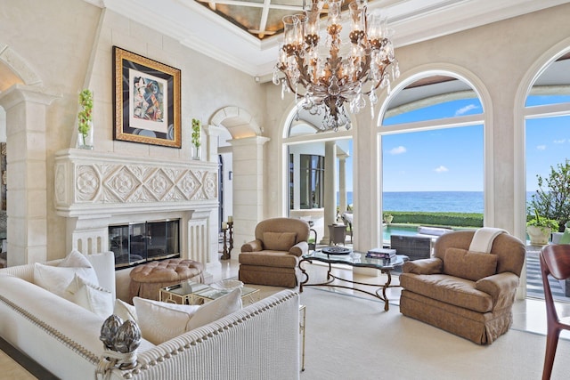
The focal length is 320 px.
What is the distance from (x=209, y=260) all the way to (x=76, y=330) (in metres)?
3.93

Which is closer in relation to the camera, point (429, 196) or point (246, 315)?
point (246, 315)

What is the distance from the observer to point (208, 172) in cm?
498

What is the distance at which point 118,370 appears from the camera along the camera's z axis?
968mm

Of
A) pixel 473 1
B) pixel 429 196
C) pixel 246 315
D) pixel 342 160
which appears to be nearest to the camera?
pixel 246 315

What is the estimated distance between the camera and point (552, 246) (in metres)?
2.04

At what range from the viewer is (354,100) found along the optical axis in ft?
11.0

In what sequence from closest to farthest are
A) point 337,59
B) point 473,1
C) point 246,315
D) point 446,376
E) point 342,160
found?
1. point 246,315
2. point 446,376
3. point 337,59
4. point 473,1
5. point 342,160

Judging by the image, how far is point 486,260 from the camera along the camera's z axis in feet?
10.6

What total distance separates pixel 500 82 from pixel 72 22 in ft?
17.3

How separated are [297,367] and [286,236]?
315 cm

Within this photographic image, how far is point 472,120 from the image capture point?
4.43m

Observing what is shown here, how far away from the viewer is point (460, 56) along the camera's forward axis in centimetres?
444

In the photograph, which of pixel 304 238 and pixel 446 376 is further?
pixel 304 238

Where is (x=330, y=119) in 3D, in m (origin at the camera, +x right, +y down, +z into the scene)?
(0.52, -0.80, 3.68)

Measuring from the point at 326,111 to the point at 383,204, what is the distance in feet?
7.44

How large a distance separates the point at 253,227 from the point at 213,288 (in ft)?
10.8

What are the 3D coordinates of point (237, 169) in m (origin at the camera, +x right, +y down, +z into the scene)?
(-0.98, -0.42, 6.64)

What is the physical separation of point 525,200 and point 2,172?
29.3 feet

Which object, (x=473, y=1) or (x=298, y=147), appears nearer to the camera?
(x=473, y=1)

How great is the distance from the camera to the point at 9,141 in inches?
143

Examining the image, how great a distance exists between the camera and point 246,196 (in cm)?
650

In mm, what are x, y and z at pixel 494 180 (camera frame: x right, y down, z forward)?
(2735, -128, 4223)
